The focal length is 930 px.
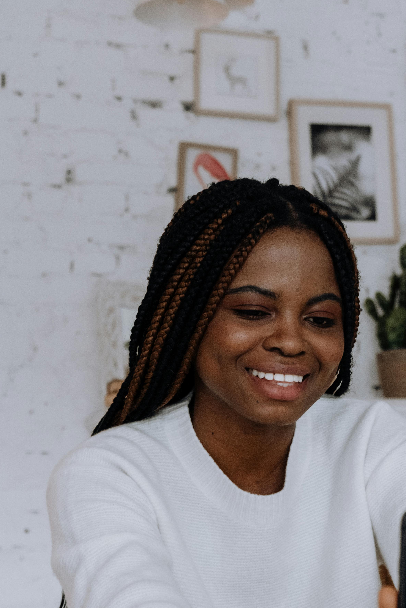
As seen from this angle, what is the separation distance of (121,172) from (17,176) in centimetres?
27

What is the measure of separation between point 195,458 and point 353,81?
1.83 m

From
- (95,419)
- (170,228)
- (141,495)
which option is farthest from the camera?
(95,419)

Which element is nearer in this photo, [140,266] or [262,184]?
[262,184]

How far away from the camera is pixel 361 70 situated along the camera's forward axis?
2.72 m

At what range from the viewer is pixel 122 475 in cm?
101

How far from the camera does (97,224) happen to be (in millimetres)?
2510

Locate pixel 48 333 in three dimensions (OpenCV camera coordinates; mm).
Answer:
(-404, 78, 2453)

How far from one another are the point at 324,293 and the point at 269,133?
1.54m

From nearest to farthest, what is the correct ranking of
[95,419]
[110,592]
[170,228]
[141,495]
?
[110,592] → [141,495] → [170,228] → [95,419]

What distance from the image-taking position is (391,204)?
2.69 metres

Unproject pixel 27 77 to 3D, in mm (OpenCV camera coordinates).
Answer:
(-459, -593, 2518)

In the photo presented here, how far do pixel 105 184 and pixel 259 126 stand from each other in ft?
1.55

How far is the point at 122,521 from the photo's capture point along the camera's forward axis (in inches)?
36.3

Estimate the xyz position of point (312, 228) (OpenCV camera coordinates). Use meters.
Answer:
(0.14, -0.10, 1.20)

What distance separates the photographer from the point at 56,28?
2.54 metres

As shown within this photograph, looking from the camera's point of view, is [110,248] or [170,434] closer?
[170,434]

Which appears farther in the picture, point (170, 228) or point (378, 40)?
point (378, 40)

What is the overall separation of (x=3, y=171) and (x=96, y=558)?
1779mm

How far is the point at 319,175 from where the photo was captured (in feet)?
8.74

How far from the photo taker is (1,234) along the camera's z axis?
246 cm

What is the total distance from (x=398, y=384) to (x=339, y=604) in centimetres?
139

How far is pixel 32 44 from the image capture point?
8.30 ft
